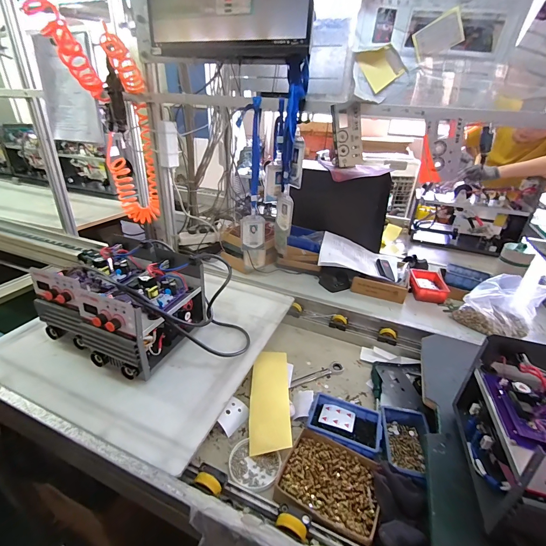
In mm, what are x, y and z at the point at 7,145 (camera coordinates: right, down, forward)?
(-1854, -892, 2096)

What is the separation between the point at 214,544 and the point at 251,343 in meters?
0.395

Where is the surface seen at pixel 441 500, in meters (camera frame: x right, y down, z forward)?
(0.268, 0.361, 0.477)

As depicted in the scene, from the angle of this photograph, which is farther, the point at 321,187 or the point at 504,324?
the point at 321,187

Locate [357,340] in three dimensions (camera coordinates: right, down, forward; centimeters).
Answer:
(25.3, 20.0, 89.7)

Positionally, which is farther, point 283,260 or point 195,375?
point 283,260

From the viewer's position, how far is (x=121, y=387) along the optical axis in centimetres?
63.4

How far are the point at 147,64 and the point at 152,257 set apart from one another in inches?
21.96

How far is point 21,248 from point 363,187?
1.455 m

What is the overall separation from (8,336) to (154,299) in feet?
1.337

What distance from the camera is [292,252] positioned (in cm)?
106.3

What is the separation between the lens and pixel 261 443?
1.986 ft

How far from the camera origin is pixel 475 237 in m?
1.538

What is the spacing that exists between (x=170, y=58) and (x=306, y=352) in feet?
2.922

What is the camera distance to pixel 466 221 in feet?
4.735

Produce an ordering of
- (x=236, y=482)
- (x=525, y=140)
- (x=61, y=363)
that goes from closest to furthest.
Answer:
(x=236, y=482)
(x=61, y=363)
(x=525, y=140)

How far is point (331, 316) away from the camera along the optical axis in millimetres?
943

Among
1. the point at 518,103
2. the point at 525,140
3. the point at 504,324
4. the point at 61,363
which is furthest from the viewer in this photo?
the point at 525,140

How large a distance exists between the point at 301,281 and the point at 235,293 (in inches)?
10.00

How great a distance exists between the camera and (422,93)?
25.75 inches

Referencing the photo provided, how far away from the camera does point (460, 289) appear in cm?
101.0

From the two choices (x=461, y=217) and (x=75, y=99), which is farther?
(x=461, y=217)

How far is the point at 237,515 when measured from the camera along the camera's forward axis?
0.442 meters
